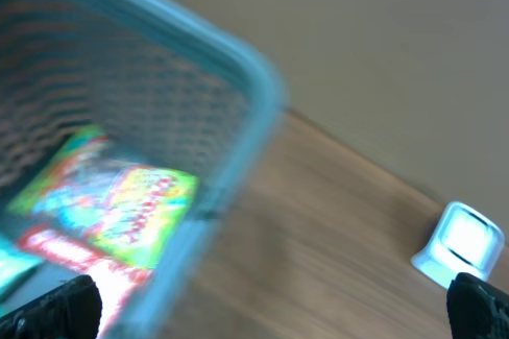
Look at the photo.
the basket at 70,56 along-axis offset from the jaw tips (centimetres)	33.5
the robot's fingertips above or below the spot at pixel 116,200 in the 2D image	below
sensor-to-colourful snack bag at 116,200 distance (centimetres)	43.7
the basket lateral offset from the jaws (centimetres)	23.8 left
